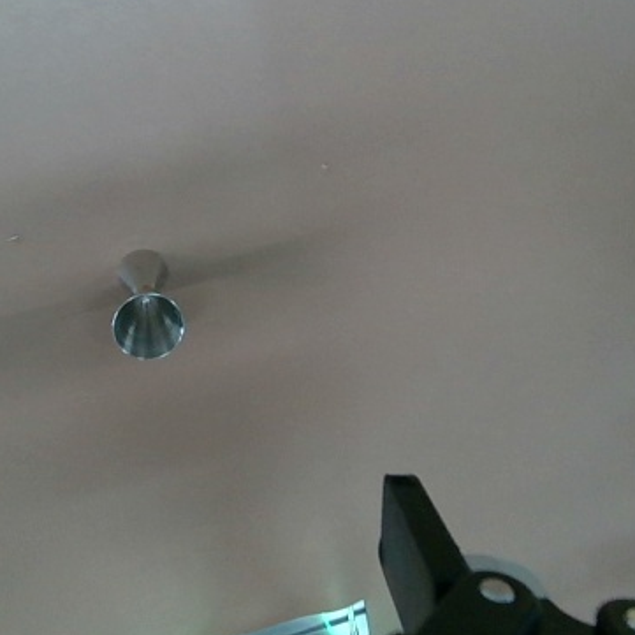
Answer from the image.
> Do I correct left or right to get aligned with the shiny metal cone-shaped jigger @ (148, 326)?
Left.
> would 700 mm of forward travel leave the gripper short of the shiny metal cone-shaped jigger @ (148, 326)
No.
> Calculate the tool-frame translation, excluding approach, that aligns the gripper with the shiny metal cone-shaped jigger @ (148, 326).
44 mm left; 32 mm down.
